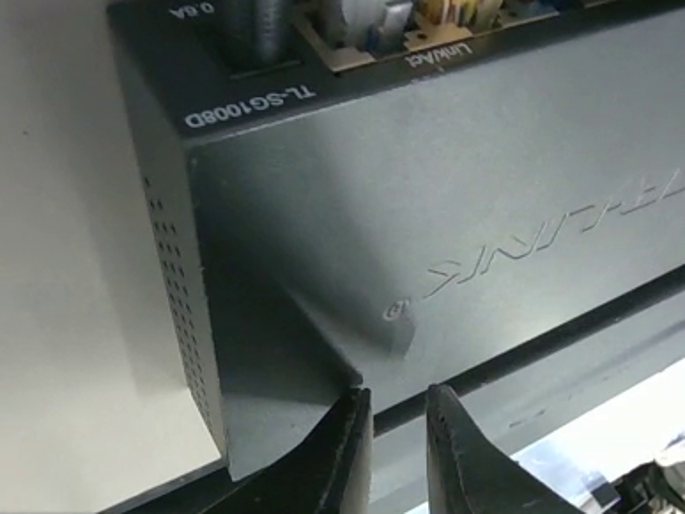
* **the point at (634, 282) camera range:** 196 millimetres
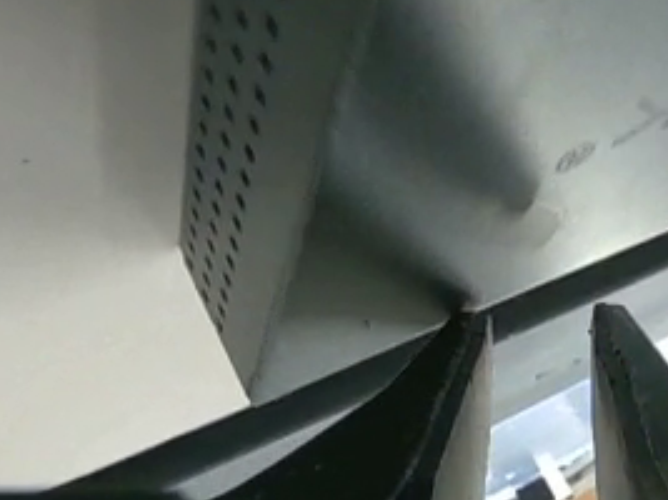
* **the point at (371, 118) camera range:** 85 millimetres
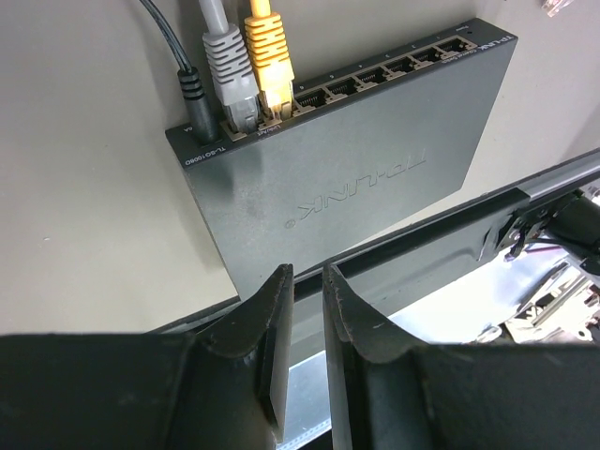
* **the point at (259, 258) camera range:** 180 millimetres
